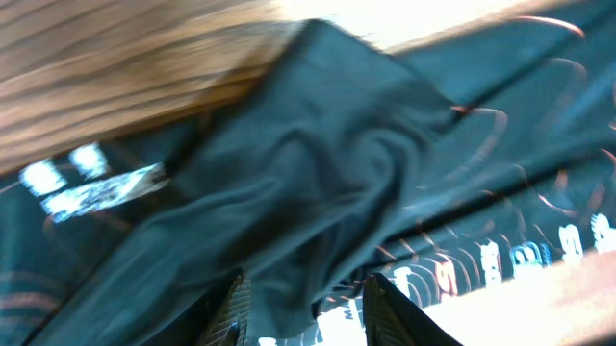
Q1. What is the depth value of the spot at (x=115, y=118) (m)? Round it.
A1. Around 0.12 m.

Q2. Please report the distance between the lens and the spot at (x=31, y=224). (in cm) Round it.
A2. Approximately 14 cm.

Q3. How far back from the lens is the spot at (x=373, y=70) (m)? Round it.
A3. I'd say 0.13 m.

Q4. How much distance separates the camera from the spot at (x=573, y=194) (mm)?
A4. The spot at (x=573, y=194) sits about 189 mm away.

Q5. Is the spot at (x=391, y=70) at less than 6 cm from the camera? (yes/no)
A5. no

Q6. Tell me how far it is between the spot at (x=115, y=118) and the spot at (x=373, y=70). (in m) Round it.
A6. I'd say 0.11 m.

